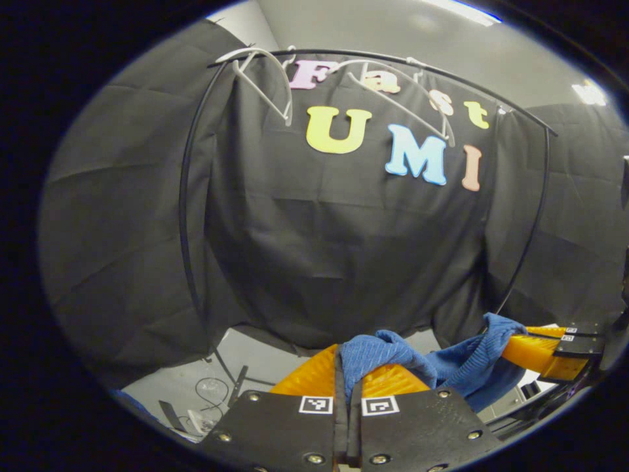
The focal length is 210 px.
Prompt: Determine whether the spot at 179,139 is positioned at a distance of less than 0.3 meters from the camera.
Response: No

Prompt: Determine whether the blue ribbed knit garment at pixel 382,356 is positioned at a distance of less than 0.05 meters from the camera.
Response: No

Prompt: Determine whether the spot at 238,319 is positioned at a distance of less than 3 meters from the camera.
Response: Yes

